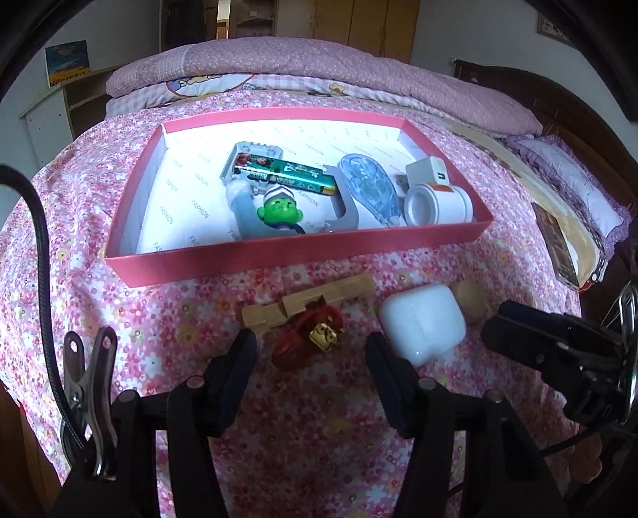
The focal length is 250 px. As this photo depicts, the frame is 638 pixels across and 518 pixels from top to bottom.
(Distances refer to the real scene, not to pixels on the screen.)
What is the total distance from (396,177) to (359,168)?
0.159 feet

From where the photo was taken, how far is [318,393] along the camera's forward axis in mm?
111

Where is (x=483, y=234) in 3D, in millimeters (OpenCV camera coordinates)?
(178, -39, 201)

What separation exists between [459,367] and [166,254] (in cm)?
18.2

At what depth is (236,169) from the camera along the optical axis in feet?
0.526

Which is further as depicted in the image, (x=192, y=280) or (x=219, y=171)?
(x=219, y=171)

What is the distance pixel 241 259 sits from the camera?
0.128 meters

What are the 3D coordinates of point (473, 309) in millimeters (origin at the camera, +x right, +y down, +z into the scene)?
(114, 25, 141)

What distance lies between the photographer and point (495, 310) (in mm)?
152

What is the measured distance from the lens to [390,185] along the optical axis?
0.613ft

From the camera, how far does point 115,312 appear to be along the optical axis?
0.114 meters

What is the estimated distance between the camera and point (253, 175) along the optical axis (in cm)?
16.4

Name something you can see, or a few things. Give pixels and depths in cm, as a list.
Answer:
- red toy [309, 337]: 11.7 cm
- pink box [295, 255]: 13.7 cm
- wooden block [309, 300]: 12.9 cm

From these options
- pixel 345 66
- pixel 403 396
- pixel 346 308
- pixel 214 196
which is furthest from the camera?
pixel 345 66

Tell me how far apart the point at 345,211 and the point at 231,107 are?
0.343 meters

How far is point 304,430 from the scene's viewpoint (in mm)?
100

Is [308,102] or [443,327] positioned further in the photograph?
[308,102]

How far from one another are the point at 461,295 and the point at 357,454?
12.0 cm
